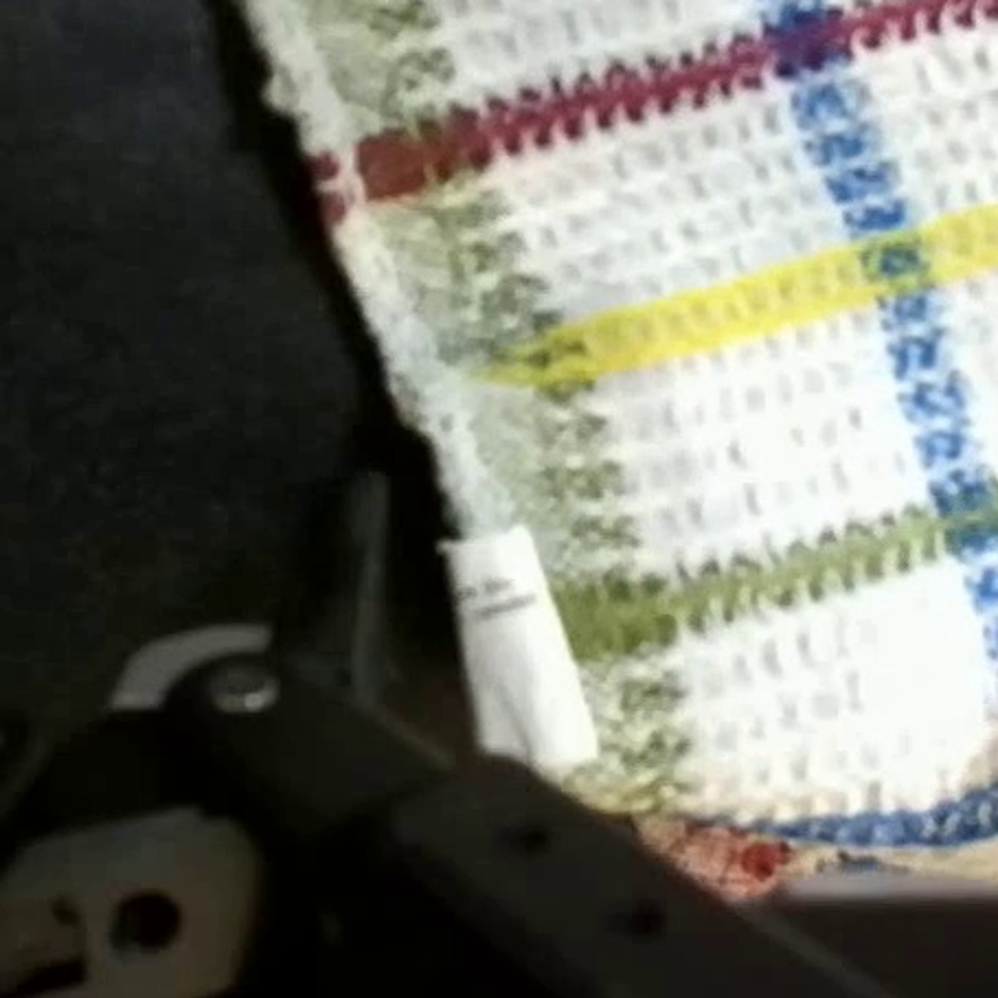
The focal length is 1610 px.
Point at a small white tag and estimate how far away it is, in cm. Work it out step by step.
Pixel: (523, 648)
Edges: (463, 675), (570, 639)
Size in the image = √((570 - 463)² + (675 - 639)²) = 113 px
Real size ≈ 1.1 cm
Depth = focal length · real size / size in the image = 1610 · 1.1 / 113 = 15.7 cm
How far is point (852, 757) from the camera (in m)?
0.169
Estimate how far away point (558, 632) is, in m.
0.163
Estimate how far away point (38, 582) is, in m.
0.167
